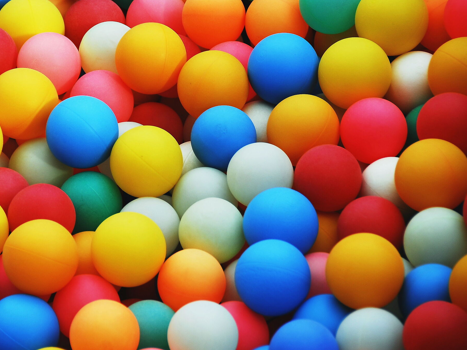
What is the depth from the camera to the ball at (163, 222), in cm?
345.2
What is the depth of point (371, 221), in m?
3.34
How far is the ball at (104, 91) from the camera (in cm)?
355.3
